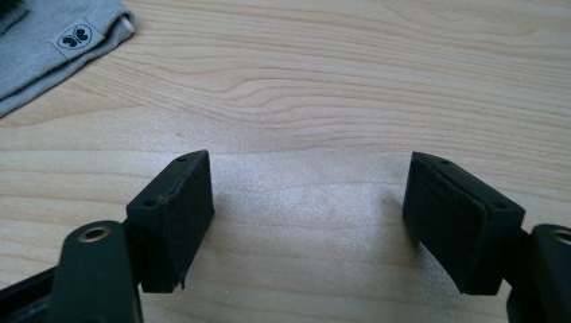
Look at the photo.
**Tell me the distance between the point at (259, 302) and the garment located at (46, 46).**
Roughly 6.8 inches in a straight line.

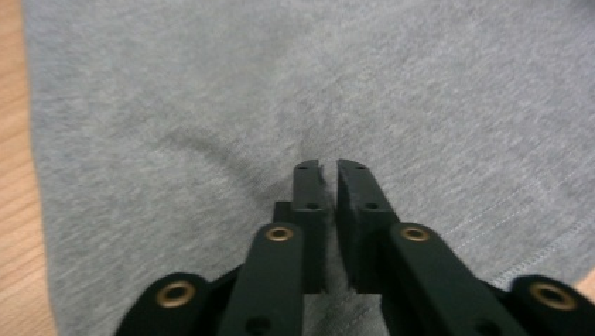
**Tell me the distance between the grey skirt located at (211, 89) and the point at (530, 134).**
Roughly 5.6 inches in a straight line.

